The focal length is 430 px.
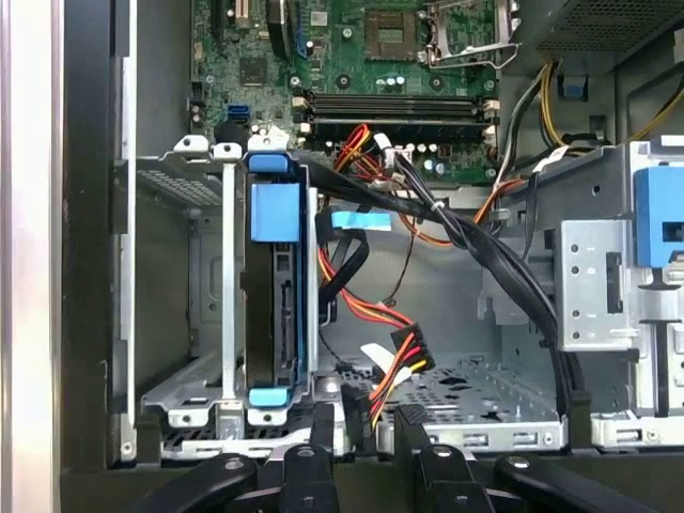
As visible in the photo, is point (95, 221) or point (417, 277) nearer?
point (95, 221)

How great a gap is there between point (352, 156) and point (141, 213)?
13.3 centimetres

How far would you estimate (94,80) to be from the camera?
0.17m

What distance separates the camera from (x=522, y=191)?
295 millimetres

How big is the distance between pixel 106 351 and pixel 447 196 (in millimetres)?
272

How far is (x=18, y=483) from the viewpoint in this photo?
336 millimetres

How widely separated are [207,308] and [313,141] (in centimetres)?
15.7

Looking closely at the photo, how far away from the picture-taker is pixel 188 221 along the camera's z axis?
340mm

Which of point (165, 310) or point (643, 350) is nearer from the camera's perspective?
point (643, 350)

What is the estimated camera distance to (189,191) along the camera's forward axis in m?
0.28

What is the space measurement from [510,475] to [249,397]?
115mm

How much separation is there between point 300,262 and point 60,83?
29.6 cm

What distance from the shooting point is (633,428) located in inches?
7.35

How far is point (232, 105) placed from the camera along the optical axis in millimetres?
326

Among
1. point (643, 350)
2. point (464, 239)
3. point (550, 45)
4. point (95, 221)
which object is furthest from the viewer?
point (550, 45)

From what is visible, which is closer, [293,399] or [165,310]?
[293,399]

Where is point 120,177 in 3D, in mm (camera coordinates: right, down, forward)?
(-93, -35, 178)

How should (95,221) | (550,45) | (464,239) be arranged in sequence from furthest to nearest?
(550,45), (464,239), (95,221)

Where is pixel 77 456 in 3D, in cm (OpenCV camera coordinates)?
(-10.6, 7.9, 16.9)

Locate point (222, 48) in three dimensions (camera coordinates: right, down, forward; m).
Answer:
(-0.091, -0.166, 0.329)

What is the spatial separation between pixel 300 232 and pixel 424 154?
0.18 m

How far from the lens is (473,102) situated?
0.33 m

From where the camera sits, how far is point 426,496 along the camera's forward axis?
9.8cm
